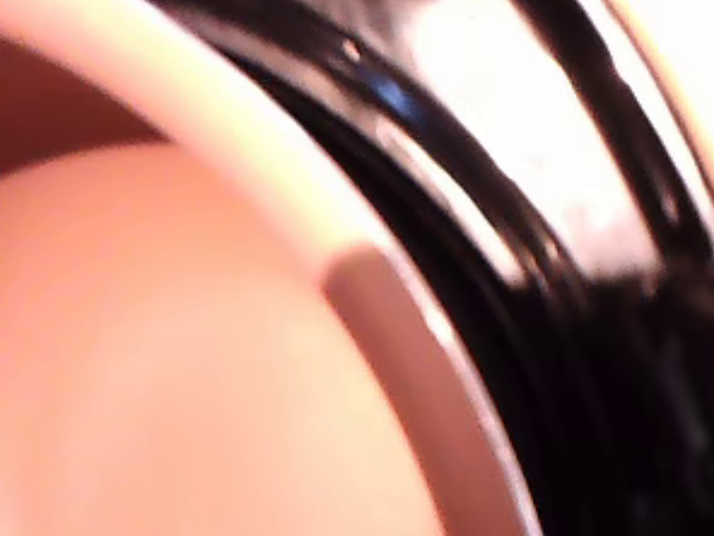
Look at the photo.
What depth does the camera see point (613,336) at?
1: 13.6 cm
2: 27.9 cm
1
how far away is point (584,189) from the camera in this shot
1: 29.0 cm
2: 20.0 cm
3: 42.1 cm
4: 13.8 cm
4
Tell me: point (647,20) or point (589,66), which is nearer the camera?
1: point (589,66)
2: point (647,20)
1
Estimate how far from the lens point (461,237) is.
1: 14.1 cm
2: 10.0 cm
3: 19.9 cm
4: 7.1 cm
1
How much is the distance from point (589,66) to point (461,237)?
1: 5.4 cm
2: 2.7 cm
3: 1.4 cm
2
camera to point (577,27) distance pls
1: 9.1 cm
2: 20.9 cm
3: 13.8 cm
3
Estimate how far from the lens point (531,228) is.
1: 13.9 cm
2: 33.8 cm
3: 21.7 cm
1
